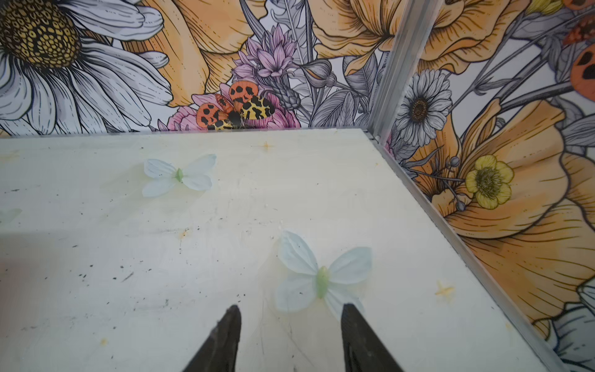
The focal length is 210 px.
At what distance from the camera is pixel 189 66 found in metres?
0.35

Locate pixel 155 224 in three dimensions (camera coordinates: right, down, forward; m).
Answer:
(-0.161, 0.033, 0.246)

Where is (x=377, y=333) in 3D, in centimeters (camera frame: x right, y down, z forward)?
(7.6, 11.6, 18.5)

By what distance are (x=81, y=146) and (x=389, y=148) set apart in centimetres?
58.0

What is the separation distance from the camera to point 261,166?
33.1cm

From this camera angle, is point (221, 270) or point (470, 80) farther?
point (470, 80)

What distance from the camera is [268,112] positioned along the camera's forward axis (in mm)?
431

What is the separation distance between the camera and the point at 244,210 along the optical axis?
270 millimetres

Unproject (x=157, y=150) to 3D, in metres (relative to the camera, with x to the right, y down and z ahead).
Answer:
(-0.219, -0.068, 0.339)

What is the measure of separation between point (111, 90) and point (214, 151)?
0.20 metres

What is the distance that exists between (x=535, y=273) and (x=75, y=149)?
0.65m

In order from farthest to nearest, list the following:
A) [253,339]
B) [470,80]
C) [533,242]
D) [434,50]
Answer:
[434,50]
[470,80]
[533,242]
[253,339]

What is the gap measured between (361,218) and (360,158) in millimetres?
130

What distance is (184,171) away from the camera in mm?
310

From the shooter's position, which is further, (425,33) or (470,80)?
(425,33)

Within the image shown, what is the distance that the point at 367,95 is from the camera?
44.6 cm

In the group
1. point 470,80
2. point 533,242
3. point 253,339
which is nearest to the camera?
point 253,339

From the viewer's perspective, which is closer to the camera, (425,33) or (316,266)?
(316,266)

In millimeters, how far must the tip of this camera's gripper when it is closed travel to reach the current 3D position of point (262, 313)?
111

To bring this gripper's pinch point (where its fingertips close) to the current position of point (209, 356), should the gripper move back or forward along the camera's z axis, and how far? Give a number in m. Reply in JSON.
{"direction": "back", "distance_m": 0.030}

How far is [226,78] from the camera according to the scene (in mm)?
374

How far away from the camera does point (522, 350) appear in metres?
0.19

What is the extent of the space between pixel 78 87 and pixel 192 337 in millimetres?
418

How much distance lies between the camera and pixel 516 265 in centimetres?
25.6

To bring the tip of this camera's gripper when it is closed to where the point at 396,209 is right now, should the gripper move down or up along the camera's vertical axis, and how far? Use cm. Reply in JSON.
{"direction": "up", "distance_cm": 3.1}

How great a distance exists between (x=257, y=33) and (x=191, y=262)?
338 mm

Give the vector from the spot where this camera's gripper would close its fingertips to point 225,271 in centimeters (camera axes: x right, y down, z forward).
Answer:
(-6.8, 2.3, 12.0)
